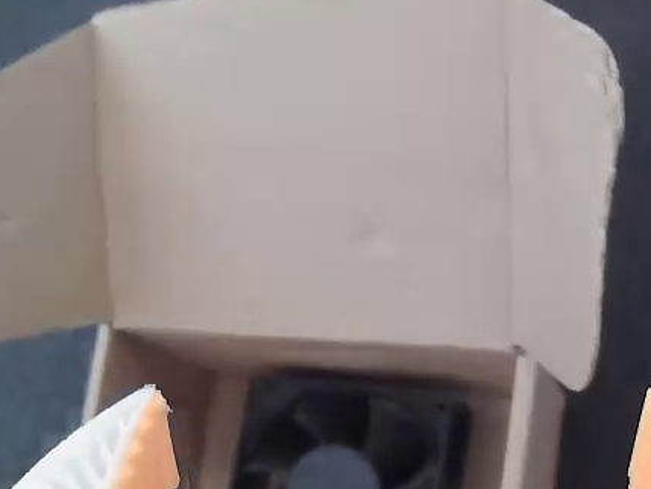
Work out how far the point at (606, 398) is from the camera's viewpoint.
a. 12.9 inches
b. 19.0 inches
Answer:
a
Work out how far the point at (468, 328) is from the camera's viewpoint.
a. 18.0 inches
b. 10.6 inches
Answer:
b
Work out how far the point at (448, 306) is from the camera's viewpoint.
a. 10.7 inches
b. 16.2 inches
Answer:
a
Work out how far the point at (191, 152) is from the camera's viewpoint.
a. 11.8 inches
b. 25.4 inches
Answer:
a
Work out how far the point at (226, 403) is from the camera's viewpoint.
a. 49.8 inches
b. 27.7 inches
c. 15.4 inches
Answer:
c
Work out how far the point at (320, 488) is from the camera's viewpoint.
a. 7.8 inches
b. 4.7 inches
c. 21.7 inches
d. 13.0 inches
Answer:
d
